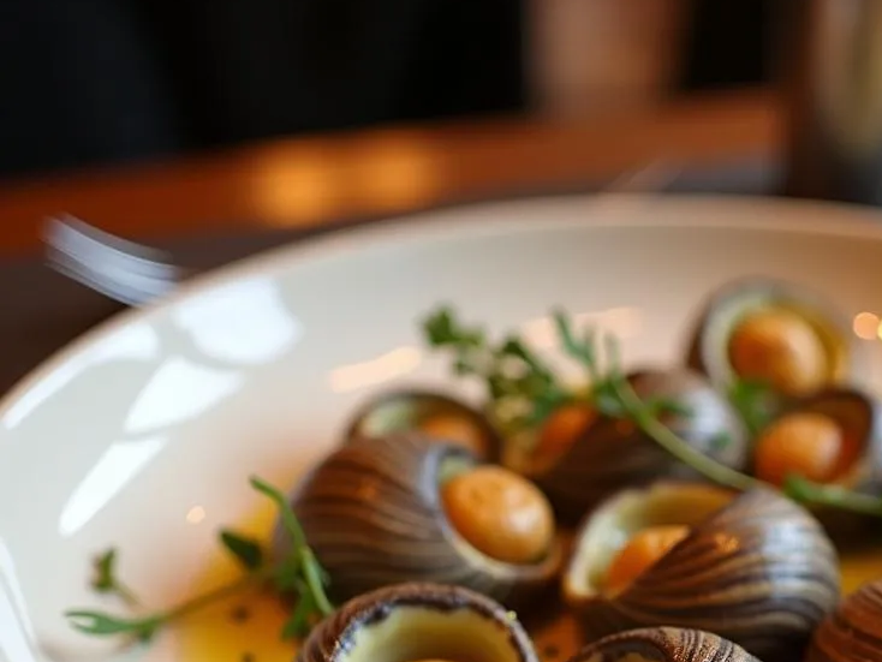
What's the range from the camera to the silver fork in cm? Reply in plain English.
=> The silver fork sits about 51.1 cm away.
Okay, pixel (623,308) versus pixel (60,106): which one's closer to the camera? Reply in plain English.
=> Pixel (623,308), I think.
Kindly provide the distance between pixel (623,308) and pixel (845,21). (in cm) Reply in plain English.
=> Around 10.9 cm.
